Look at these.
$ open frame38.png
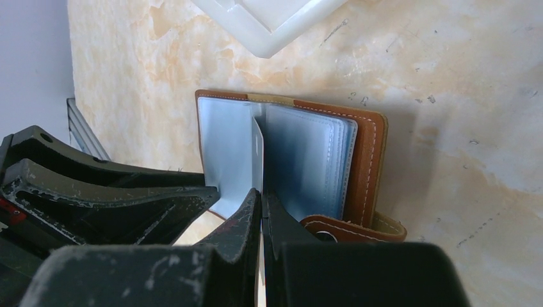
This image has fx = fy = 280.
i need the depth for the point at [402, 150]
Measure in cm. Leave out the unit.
12.1
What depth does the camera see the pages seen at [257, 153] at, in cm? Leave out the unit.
17.3
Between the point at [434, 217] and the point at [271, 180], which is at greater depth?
point at [271, 180]
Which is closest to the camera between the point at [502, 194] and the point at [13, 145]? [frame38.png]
point at [502, 194]
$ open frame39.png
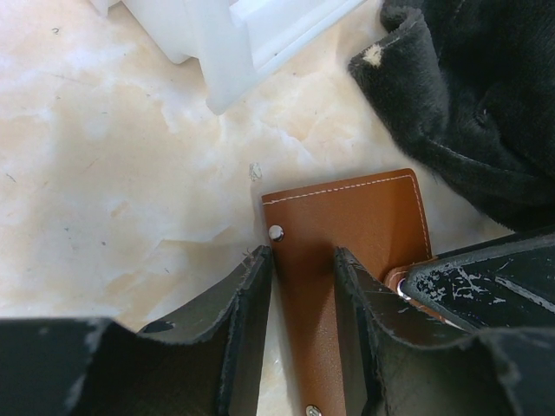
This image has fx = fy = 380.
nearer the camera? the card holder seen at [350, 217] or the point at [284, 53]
point at [284, 53]
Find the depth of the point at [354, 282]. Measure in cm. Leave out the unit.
10.5
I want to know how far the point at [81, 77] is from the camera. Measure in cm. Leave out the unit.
13.1
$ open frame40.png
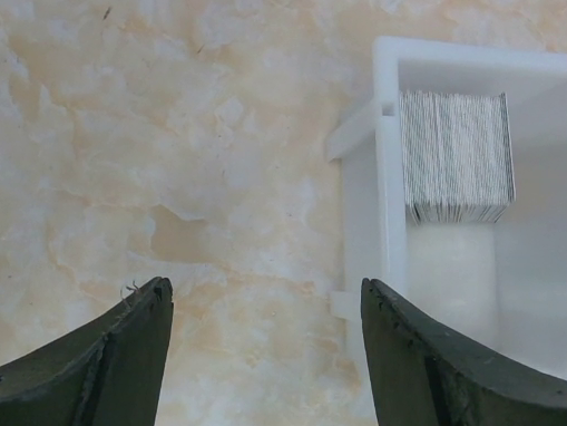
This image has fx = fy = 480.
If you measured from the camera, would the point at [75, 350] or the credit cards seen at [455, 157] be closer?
point at [75, 350]
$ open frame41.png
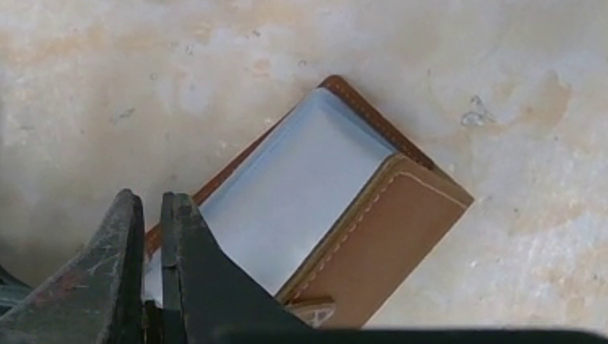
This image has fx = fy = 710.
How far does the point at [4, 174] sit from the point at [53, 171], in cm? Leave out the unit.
2.4
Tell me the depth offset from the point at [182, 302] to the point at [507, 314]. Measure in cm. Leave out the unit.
20.4
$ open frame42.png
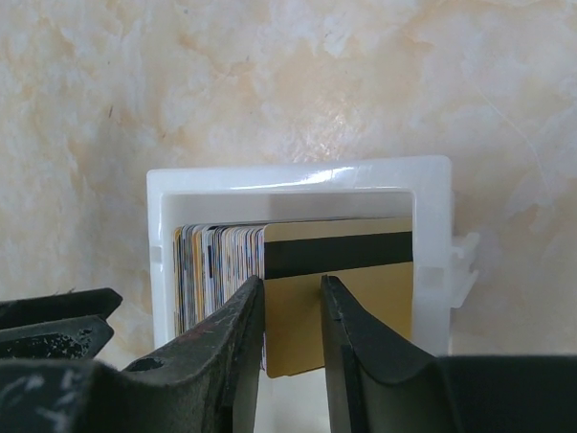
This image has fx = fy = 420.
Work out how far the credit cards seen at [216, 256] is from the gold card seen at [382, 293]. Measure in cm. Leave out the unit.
6.5
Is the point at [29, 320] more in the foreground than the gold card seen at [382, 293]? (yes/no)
No
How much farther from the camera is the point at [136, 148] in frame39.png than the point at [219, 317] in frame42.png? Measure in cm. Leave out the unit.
3.6
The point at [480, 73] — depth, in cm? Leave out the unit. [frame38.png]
9.7
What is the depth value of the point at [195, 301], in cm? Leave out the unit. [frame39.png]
9.2
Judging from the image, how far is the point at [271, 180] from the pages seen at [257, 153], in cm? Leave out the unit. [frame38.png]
1.8
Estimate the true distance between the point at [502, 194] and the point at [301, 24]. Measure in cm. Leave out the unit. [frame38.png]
9.9
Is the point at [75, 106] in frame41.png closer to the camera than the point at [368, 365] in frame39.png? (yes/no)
No
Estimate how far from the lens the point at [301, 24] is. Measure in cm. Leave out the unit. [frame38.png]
11.0
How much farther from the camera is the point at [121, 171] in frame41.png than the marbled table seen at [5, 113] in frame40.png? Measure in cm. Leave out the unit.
4.4
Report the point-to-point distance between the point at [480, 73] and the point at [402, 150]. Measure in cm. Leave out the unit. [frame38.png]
4.0
